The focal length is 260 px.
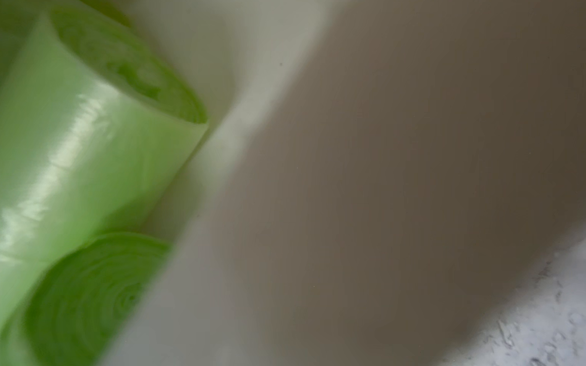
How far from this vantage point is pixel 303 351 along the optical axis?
0.535 ft

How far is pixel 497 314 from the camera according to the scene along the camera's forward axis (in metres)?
0.12

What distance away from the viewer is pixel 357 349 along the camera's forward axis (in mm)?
150

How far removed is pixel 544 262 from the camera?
10.7 centimetres

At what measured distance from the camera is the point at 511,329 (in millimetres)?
113

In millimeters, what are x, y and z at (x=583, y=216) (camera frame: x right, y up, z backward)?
(130, -14, -100)

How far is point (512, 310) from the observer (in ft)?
0.37

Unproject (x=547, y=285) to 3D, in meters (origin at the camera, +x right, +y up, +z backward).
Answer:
(0.118, -0.044, -0.106)

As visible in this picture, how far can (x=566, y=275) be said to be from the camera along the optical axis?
0.337ft

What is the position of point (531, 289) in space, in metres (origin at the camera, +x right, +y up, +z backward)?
(0.113, -0.047, -0.109)

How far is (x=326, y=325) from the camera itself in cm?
8.3

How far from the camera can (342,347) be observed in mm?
73
